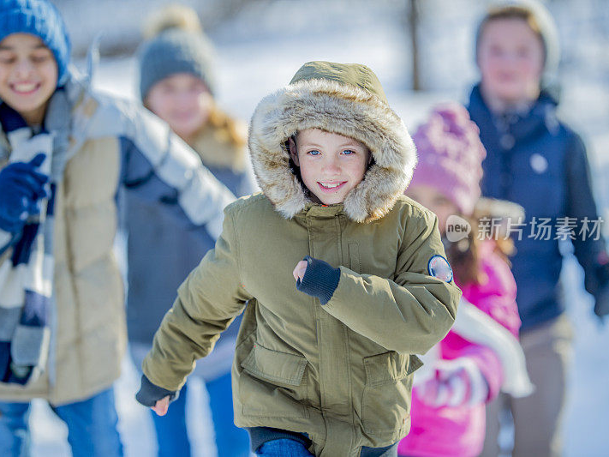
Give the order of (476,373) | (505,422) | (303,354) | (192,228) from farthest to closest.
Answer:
1. (505,422)
2. (192,228)
3. (476,373)
4. (303,354)

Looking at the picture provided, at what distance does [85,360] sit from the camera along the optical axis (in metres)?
4.51

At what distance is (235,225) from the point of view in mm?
3503

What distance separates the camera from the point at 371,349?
3.36m

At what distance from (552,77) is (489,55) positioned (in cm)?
91

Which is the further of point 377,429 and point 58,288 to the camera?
point 58,288

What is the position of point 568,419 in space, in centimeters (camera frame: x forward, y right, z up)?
(704, 130, -94)

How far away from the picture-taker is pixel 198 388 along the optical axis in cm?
809

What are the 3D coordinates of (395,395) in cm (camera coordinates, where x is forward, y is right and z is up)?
(341, 22, -40)

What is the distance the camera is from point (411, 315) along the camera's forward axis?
10.2 ft

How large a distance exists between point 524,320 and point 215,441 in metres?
1.38

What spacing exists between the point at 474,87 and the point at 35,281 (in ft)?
8.10

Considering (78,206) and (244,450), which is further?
(244,450)

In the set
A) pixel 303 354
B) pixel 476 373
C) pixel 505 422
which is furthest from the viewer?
pixel 505 422

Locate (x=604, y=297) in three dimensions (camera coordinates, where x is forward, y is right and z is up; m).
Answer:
(5.49, 1.16, -0.27)

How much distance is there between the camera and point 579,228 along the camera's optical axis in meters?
5.58

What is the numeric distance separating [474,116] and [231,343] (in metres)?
1.37

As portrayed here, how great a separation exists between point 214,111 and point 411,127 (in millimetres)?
6528

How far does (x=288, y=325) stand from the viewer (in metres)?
3.36

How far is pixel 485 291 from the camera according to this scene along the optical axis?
4.67m

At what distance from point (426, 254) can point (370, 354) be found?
10.7 inches

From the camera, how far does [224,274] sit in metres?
3.51
